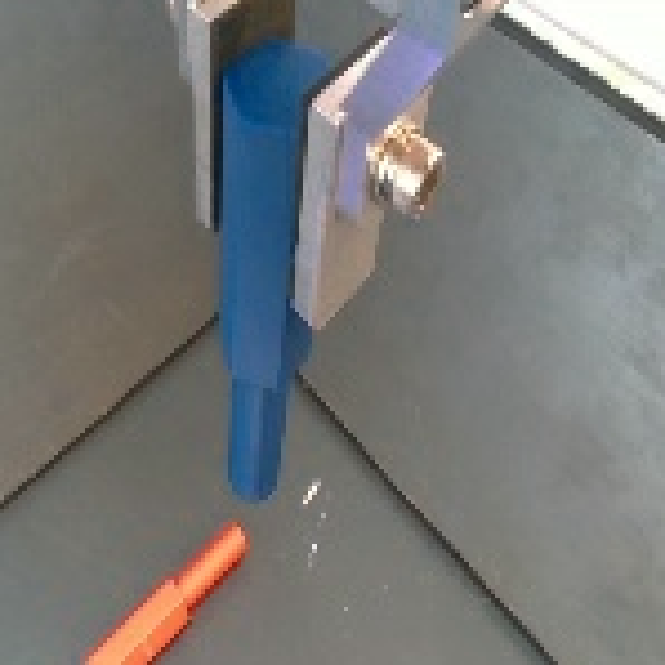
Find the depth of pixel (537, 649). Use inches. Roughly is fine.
16 in
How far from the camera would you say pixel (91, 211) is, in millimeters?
422 mm
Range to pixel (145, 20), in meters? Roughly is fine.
0.44 m
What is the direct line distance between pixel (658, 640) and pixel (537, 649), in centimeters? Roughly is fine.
6 cm
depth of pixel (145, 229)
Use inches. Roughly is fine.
18 in
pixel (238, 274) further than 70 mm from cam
Yes
